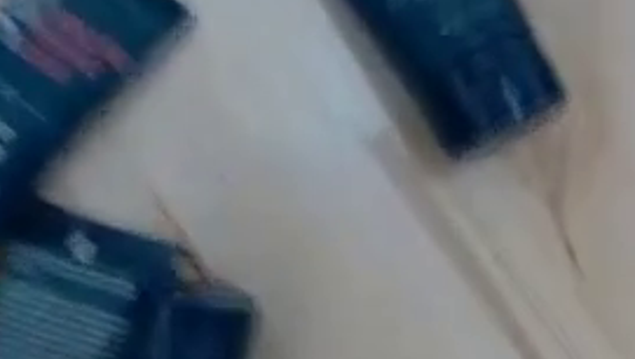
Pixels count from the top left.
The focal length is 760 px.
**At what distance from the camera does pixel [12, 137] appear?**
0.175 metres

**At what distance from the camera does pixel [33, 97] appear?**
0.179 metres

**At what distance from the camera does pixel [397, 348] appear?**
0.192 metres

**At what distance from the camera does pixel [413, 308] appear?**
0.193 metres

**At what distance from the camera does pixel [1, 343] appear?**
0.175 metres

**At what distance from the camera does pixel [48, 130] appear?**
0.180 metres

